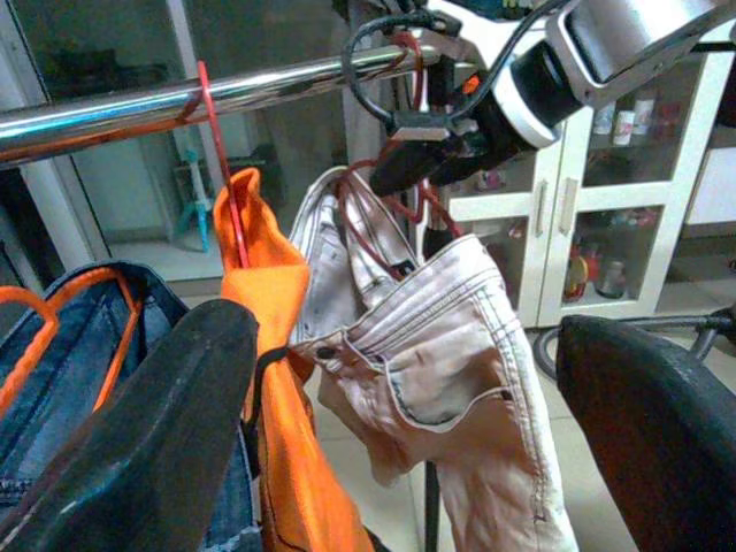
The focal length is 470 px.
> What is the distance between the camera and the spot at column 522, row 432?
0.326 m
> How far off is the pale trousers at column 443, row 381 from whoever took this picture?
0.350 m
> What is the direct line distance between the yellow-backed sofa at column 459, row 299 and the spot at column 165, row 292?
I can't see the yellow-backed sofa here.
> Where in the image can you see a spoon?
There isn't a spoon in this view.
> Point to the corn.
This photo doesn't show any corn.
